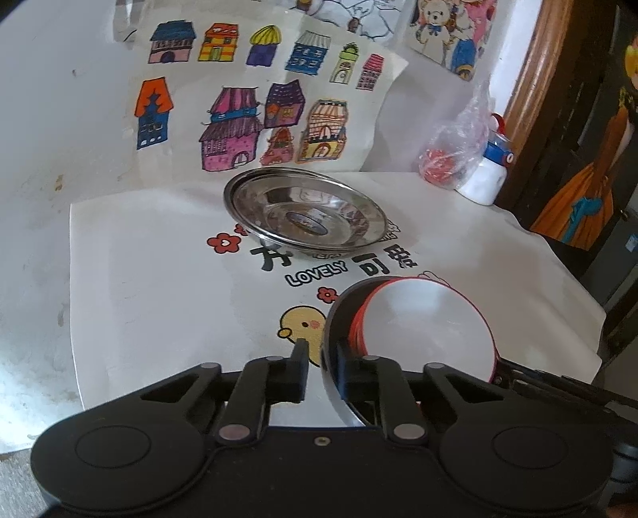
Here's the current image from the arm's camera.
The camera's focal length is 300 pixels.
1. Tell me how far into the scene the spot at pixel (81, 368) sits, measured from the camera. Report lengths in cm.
14.2 centimetres.
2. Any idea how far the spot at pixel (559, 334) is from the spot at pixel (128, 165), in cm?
Straight line: 57.5 centimetres.
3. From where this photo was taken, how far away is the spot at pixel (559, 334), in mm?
The spot at pixel (559, 334) sits about 300 millimetres away.
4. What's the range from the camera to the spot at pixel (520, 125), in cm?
Estimated at 49.9 centimetres.
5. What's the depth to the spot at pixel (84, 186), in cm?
It's roughly 24.6 centimetres from the lens.
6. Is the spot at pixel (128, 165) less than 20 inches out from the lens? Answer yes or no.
Yes.
